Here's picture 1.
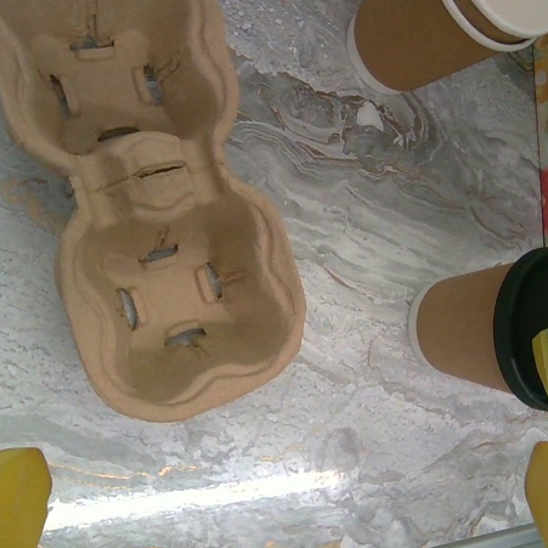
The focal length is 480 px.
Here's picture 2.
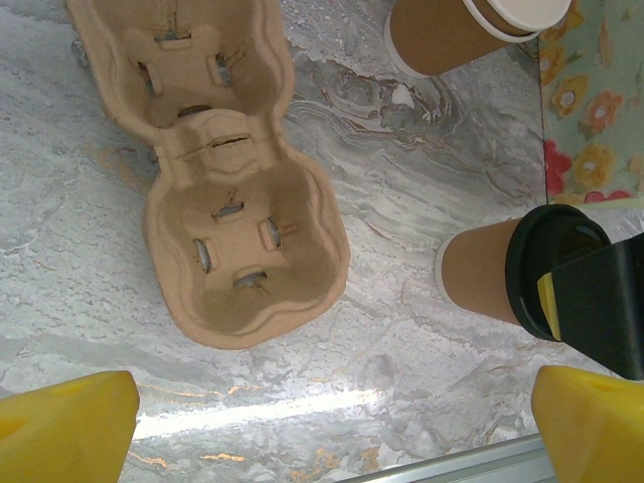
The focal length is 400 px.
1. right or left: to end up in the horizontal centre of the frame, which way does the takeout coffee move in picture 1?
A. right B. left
B
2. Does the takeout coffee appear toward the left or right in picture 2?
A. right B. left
A
